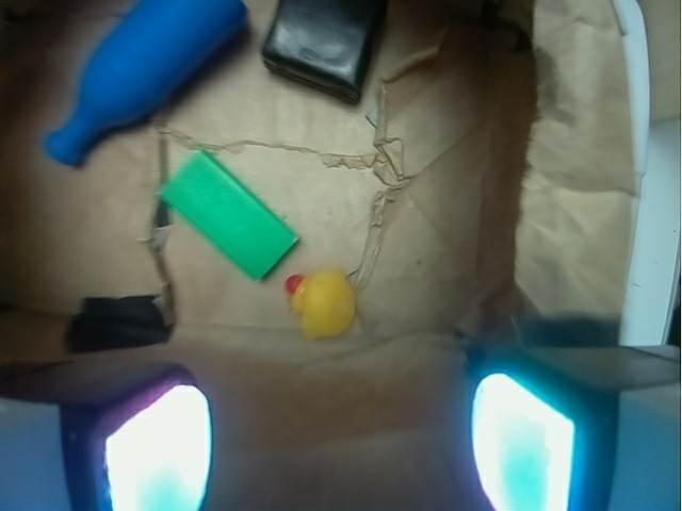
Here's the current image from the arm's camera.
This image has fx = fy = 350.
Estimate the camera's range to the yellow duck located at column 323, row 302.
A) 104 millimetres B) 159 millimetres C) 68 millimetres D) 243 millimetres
B
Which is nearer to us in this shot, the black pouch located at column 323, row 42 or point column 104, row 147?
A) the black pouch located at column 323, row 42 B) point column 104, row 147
A
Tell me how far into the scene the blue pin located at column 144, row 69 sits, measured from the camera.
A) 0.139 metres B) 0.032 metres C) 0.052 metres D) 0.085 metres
A
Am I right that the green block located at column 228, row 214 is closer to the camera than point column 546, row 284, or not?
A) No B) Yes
A
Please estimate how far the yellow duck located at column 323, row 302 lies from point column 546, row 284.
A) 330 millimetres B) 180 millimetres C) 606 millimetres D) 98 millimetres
D
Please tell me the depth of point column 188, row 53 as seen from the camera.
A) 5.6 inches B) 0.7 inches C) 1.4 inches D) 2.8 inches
A
